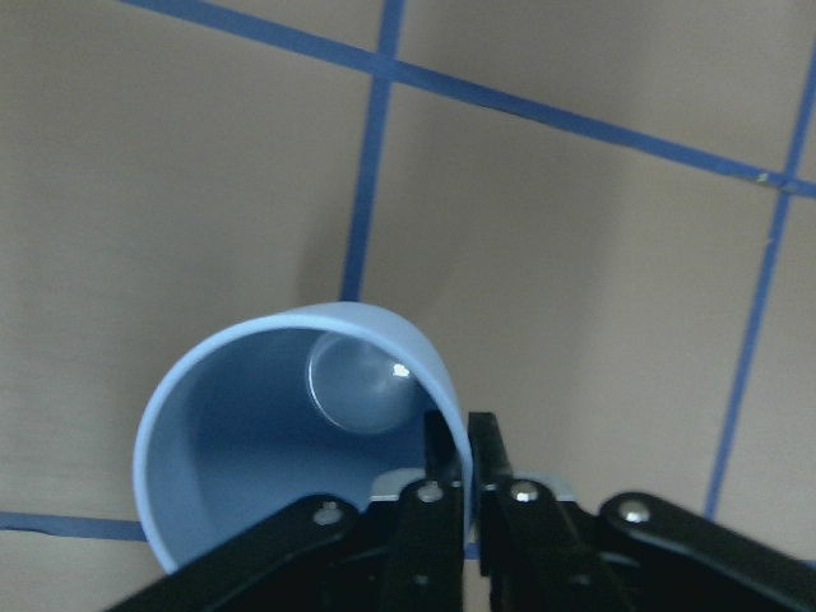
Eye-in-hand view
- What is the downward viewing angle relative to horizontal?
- 73 deg
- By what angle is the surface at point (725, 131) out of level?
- 0 deg
